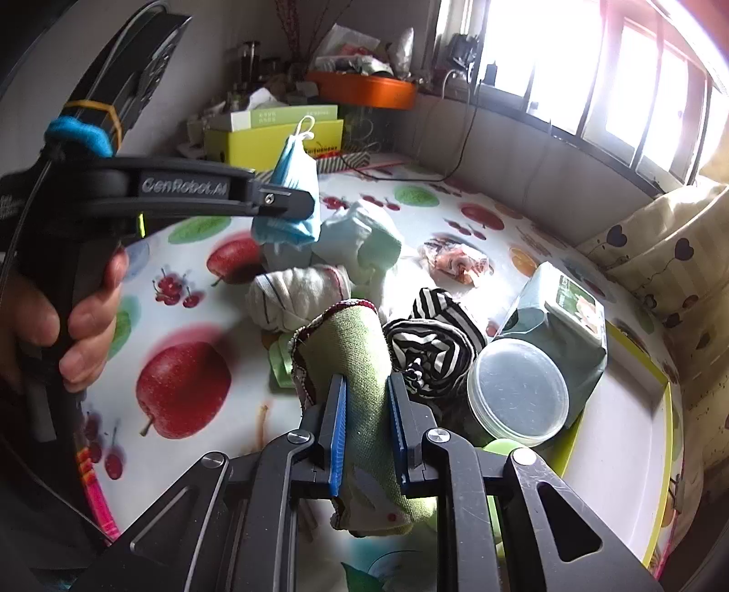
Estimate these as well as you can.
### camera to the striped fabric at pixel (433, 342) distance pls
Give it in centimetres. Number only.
18.7

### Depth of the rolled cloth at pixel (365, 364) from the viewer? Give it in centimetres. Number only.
11.8

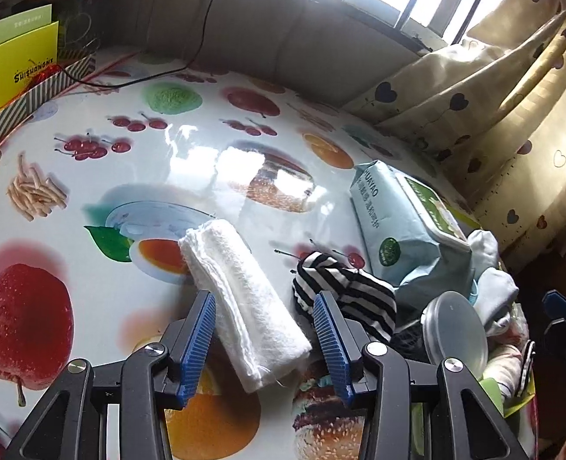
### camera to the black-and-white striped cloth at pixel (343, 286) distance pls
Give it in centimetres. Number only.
16.5

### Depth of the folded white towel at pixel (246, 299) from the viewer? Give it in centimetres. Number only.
14.5

